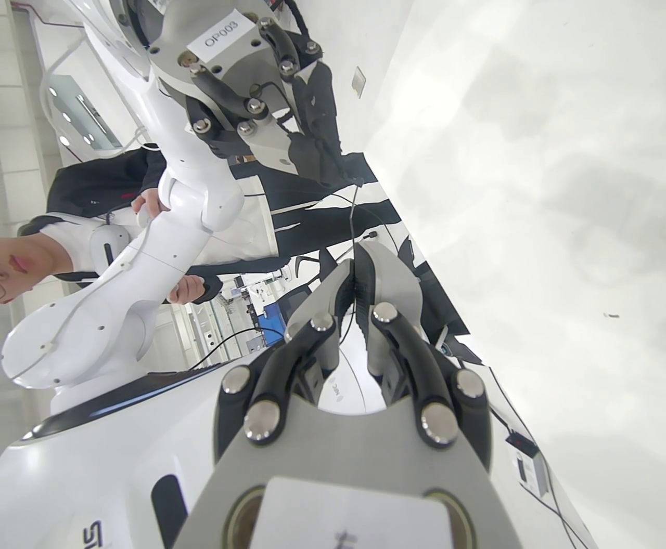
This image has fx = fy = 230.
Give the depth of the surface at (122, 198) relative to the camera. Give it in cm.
68.5 cm.
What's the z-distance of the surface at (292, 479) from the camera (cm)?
4.8 cm.
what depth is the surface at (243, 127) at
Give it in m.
0.114 m.
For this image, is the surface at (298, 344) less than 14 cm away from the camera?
Yes.
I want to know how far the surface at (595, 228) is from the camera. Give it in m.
0.240 m.
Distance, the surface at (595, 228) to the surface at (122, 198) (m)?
1.043 m.
